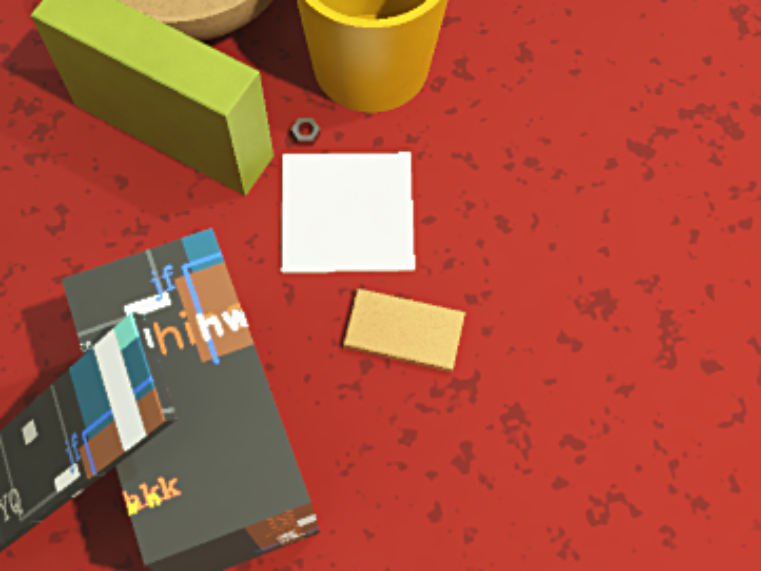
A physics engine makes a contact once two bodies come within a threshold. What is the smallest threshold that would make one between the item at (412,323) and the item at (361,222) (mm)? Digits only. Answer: 11
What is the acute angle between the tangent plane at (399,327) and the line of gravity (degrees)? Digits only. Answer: 90
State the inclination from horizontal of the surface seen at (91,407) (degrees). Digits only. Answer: 44
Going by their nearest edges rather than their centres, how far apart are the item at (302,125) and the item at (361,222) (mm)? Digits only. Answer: 6
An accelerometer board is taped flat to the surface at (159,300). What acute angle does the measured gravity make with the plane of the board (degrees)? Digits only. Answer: 90
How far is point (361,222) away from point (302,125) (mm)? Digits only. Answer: 63
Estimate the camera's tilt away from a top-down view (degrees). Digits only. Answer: 22
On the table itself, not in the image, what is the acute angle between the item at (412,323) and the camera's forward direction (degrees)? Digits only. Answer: 79
